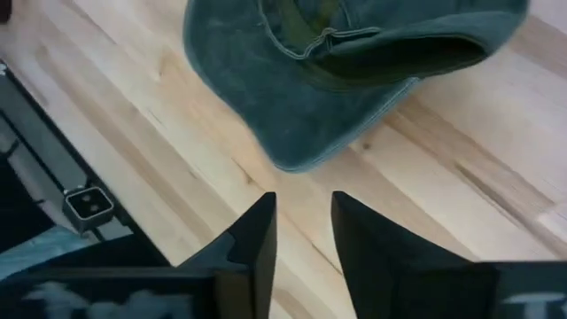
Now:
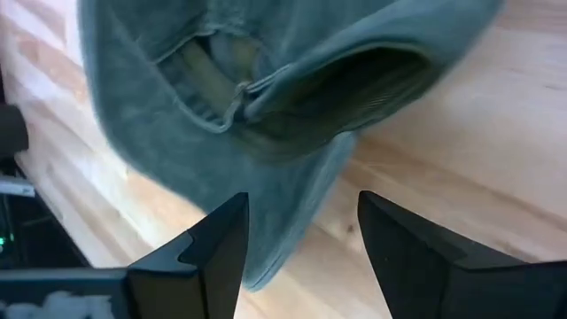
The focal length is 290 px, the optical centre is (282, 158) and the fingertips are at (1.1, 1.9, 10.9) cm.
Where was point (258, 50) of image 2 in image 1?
[340, 6]
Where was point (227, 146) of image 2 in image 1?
[290, 71]
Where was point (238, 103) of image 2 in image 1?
[321, 41]
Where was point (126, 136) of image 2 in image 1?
[202, 42]
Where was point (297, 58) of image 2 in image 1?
[383, 25]
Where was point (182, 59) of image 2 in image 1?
out of view
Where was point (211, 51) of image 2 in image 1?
out of view
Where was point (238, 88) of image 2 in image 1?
[325, 30]
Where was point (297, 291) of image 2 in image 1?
[310, 186]
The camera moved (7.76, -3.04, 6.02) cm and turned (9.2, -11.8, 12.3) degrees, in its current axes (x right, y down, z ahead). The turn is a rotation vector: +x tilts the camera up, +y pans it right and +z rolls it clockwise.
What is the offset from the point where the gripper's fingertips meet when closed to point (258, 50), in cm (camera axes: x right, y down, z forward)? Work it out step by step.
Same point in image 1: (340, 6)
Lens distortion: small
Corrected for the turn = (340, 6) rotated by (-9.2, 11.8, -12.3) degrees = (369, 40)
Shift in x = 369 - 258 = 111 px
Pixels from centre = 369 - 282 = 87 px
Depth = (focal length * move right - pixels from centre * move ahead) / shift = (290 * 7.76 - 87 * 6.02) / 111 = (2250.4 - 523.74) / 111 = 1726.66 / 111 = 15.6 cm
Right of the camera = (x - centre x) * depth / focal length = (258 - 282) * 15.6 / 290 = -1.3 cm
Down from the camera = (y - centre y) * depth / focal length = (50 - 158) * 15.6 / 290 = -5.8 cm
From the fingertips = (right, down, depth) - fingertips = (-1.3, -5.8, 15.6) - (1.1, 1.9, 10.9) = (-2.4, -7.7, 4.7) cm
Between the fingers? no
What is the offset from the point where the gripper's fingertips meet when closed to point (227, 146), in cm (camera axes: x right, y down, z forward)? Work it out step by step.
Same point in image 1: (290, 71)
Lens distortion: small
Corrected for the turn = (290, 71) rotated by (-9.2, 11.8, -12.3) degrees = (335, 112)
Shift in x = 335 - 227 = 108 px
Pixels from centre = 335 - 282 = 53 px
Depth = (focal length * move right - pixels from centre * move ahead) / shift = (290 * 7.76 - 53 * 6.02) / 108 = (2250.4 - 319.06) / 108 = 1931.34 / 108 = 17.9 cm
Right of the camera = (x - centre x) * depth / focal length = (227 - 282) * 17.9 / 290 = -3.4 cm
Down from the camera = (y - centre y) * depth / focal length = (146 - 158) * 17.9 / 290 = -0.7 cm
From the fingertips = (right, down, depth) - fingertips = (-3.4, -0.7, 17.9) - (1.1, 1.9, 10.9) = (-4.5, -2.6, 7.0) cm
Between the fingers? no
